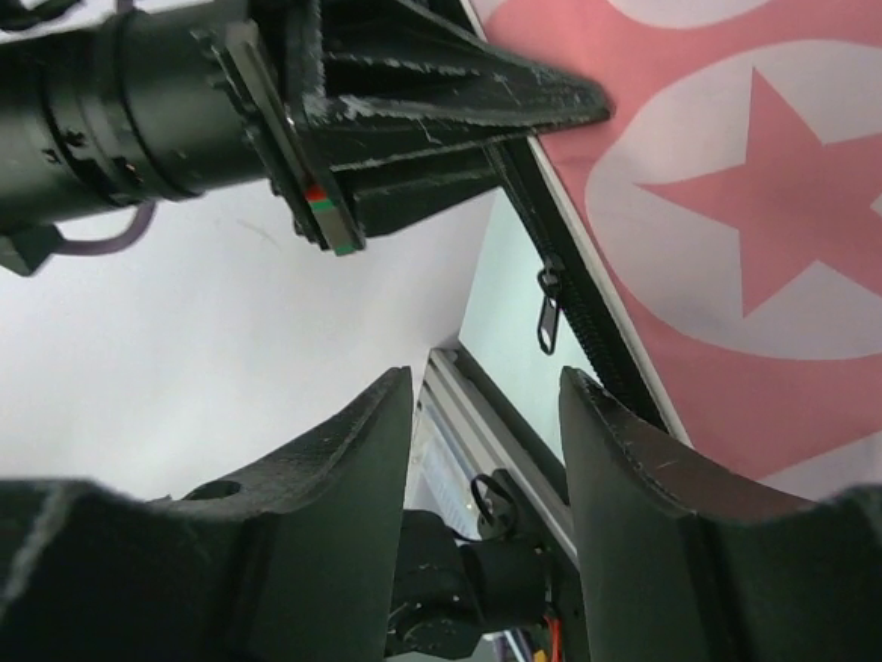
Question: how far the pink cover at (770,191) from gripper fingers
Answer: 9 centimeters

